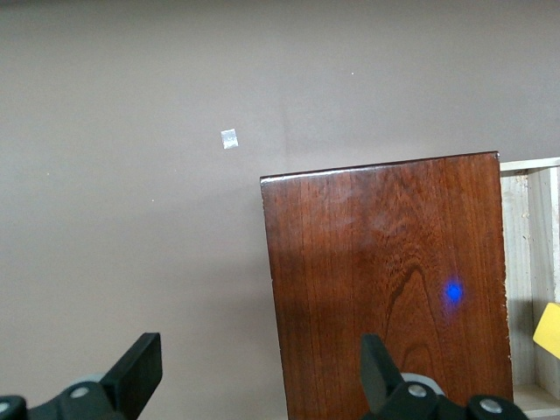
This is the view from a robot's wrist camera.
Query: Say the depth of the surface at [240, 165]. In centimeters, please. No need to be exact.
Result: 57 centimeters
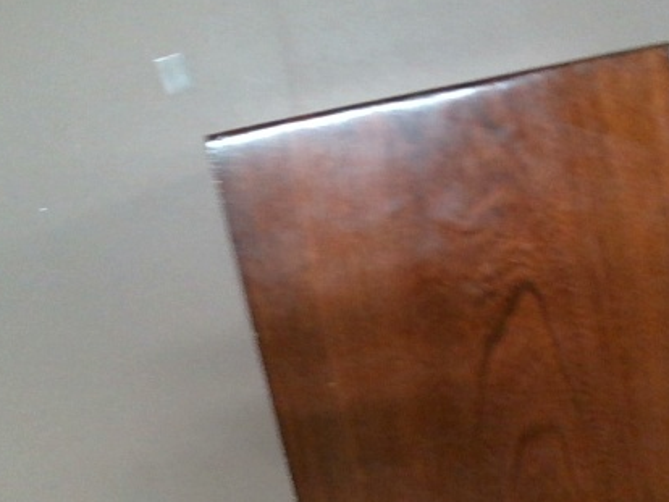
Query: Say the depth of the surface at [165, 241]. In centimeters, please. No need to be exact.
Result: 56 centimeters
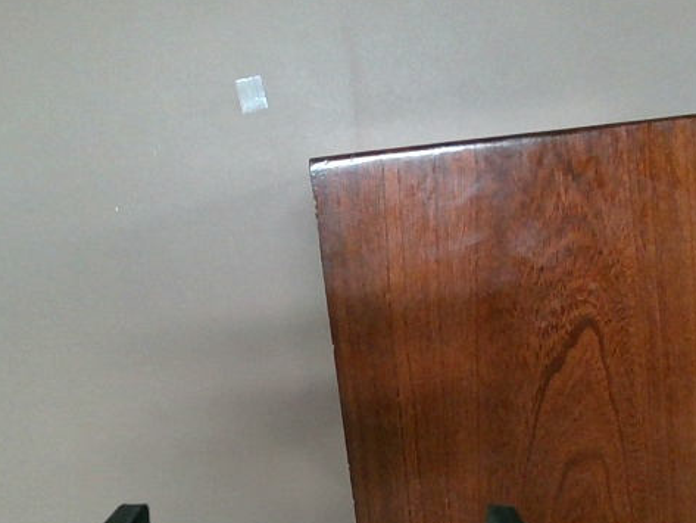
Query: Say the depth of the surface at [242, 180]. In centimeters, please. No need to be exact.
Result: 54 centimeters
